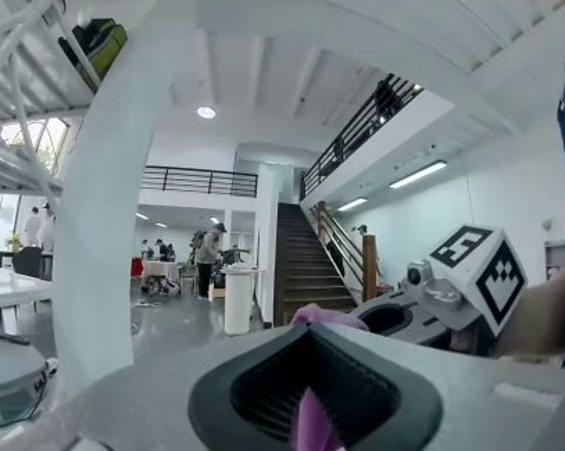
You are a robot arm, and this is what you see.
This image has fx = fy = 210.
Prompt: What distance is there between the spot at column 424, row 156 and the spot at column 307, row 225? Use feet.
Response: 11.1 feet

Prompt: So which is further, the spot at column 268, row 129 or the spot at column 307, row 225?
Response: The spot at column 268, row 129

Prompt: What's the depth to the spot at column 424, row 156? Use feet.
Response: 9.8 feet

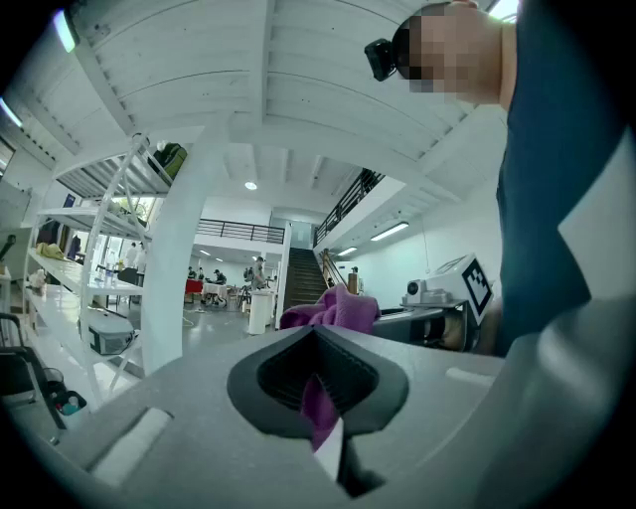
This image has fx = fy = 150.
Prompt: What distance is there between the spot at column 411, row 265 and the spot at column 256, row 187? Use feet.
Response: 22.7 feet

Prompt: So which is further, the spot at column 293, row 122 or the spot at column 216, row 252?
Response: The spot at column 216, row 252

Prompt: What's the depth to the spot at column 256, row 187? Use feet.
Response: 21.1 feet

